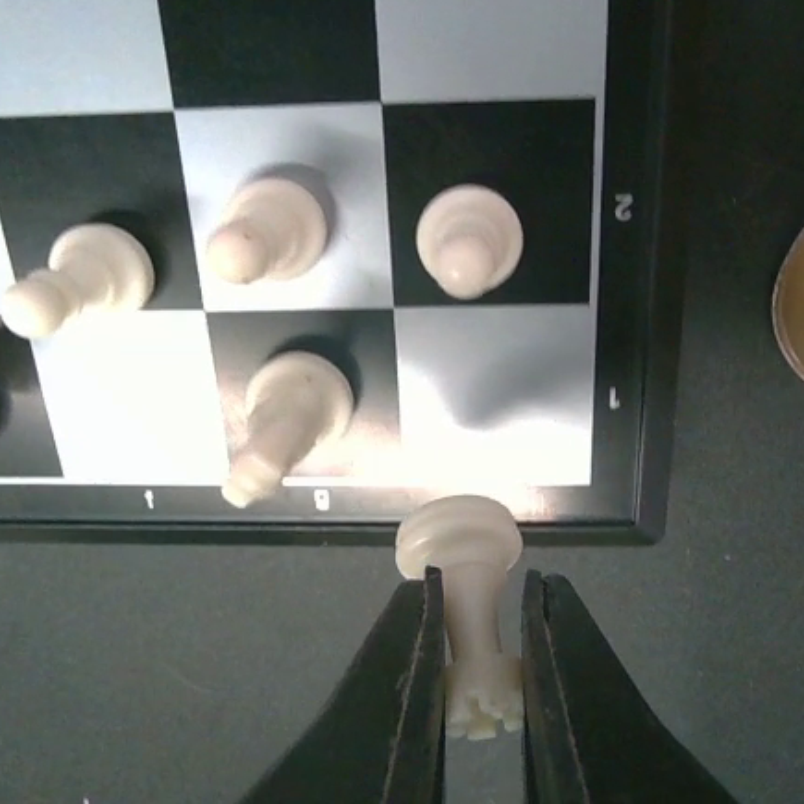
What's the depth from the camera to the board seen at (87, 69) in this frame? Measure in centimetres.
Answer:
10.6 cm
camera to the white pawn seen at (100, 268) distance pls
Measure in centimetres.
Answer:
10.8 cm
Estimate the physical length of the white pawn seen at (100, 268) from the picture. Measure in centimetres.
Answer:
2.2 cm
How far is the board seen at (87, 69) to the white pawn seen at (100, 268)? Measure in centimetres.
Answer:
2.9 cm
